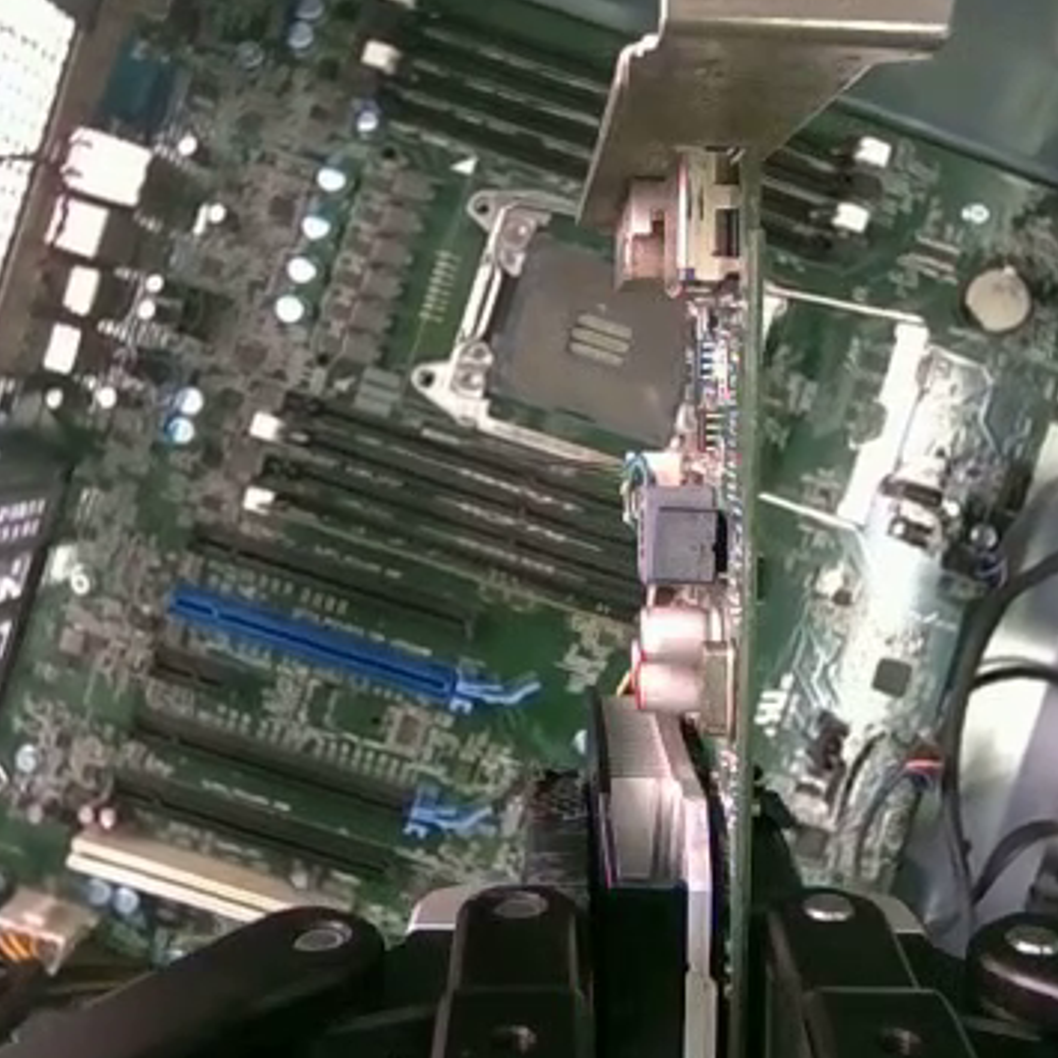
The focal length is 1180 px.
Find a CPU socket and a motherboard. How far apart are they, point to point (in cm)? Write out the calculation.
CPU socket: at (555, 341), depth ≈ 36.2 cm
Motherboard: at (365, 409), depth ≈ 36.2 cm
Difference in the image plane ≈ 6.2 cm
Depth difference = 36.2 − 36.2 = 0.0 cm
Straight-line distance = √(difference in the image plane² + depth difference²) = √(6.2² + 0.0²) = 6.2 cm
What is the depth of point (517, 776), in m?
0.369
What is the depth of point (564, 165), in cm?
35.9
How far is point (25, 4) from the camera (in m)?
0.289
